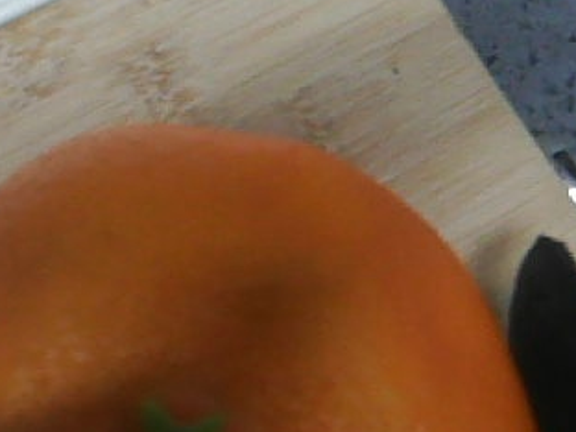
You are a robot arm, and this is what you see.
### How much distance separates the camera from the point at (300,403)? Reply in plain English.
That's 3.2in.

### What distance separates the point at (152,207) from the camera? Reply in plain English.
3.6in, roughly.

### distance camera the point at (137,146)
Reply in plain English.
Its depth is about 3.9in.

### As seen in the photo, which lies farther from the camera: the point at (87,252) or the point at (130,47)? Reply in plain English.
I think the point at (130,47).

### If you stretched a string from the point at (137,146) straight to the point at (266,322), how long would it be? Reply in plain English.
My estimate is 1.0in.

